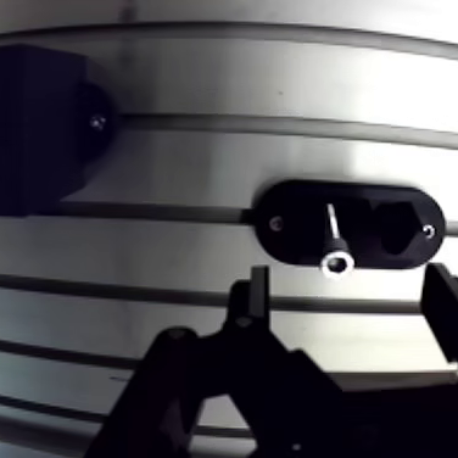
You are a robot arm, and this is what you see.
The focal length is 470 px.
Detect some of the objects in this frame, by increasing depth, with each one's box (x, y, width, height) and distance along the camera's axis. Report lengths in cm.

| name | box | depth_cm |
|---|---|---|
| silver metal bolt | [320, 203, 34, 76] | 20.6 |
| black oval plate | [252, 180, 194, 89] | 21.9 |

